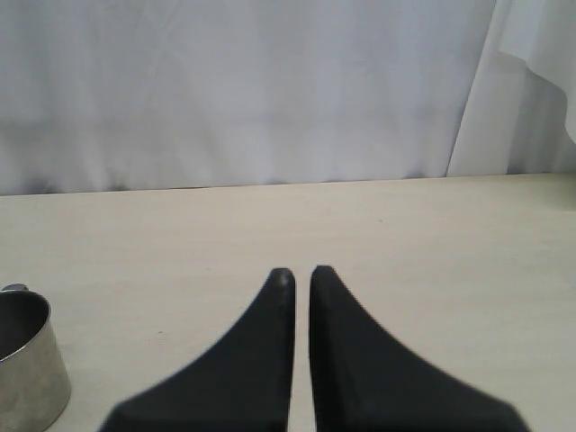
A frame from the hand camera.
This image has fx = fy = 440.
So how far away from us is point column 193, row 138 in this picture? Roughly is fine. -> 0.66 m.
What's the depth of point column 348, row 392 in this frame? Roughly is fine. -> 0.06 m.
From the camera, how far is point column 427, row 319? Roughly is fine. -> 0.42 m.
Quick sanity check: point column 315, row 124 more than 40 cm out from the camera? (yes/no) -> Yes.
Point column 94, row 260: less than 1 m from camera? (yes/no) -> Yes.
